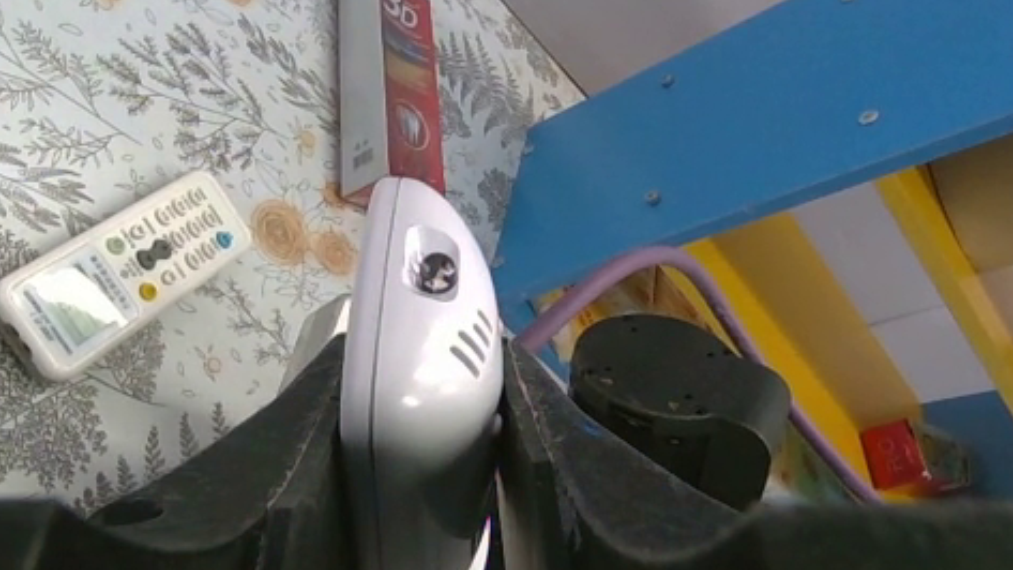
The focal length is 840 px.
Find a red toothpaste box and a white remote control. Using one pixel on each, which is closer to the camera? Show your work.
Red toothpaste box: pixel (386, 48), depth ≈ 53.9 cm
White remote control: pixel (93, 292), depth ≈ 36.0 cm
Depths: 36.0 < 53.9
Closer: white remote control
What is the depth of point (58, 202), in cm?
38.5
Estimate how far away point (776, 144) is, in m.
0.493
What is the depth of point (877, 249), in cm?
90.9
